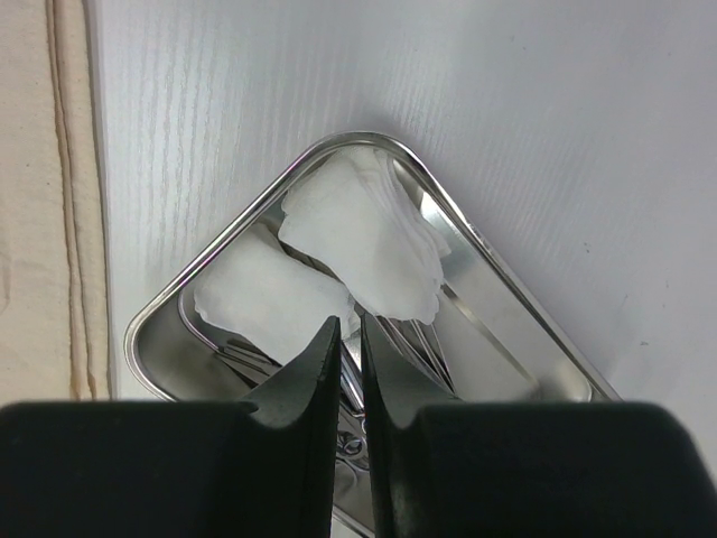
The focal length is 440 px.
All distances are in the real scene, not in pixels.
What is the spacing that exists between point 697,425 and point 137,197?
351 millimetres

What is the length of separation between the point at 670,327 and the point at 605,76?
14.5 centimetres

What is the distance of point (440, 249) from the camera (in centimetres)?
17.1

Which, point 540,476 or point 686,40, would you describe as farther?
point 686,40

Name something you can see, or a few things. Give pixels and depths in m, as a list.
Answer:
- steel tray [504, 336]: 0.240 m

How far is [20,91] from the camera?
0.178 m

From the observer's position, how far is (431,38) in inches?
6.93

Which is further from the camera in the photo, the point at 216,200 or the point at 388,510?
the point at 216,200

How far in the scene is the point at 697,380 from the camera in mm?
254

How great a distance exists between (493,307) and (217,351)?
15.2cm

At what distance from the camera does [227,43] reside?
0.175 metres

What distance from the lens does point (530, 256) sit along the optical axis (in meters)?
0.218

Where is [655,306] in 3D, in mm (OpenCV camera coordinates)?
(164, 21, 232)

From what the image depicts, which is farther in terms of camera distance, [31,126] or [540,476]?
[31,126]

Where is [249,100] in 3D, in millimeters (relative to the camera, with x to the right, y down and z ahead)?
(-45, -71, 185)

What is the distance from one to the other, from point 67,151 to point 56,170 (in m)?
0.010

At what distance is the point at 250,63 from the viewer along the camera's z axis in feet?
0.587

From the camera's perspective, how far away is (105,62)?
17.7cm
